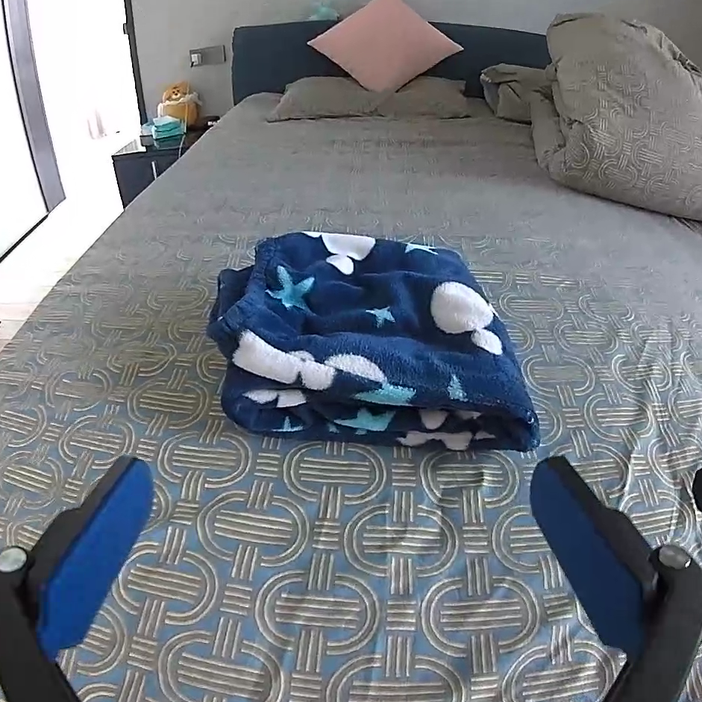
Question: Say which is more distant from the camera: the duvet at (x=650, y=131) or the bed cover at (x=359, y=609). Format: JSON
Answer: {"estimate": "duvet"}

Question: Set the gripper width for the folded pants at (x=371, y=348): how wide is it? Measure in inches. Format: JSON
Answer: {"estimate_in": 10.7}

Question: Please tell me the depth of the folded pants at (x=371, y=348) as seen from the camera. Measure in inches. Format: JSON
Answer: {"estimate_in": 14.8}

